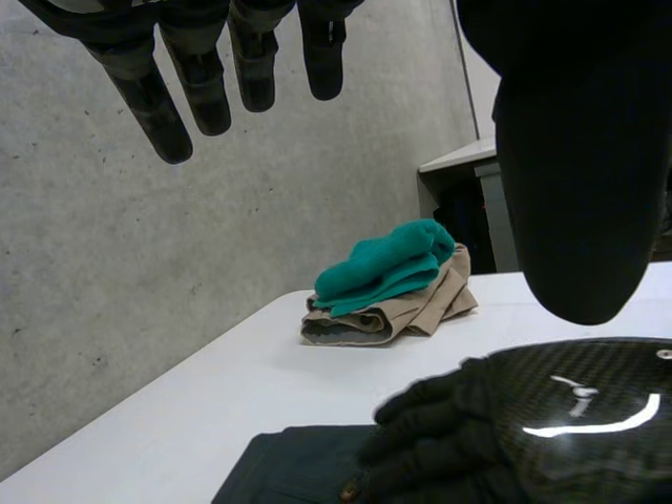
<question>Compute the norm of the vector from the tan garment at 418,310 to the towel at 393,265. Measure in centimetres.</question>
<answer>Approximately 7.2 cm</answer>
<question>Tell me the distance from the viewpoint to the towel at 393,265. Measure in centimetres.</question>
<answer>Approximately 58.4 cm</answer>
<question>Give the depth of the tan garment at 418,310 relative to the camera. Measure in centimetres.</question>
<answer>Approximately 57.9 cm</answer>
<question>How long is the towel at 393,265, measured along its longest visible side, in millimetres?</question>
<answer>Approximately 225 mm</answer>
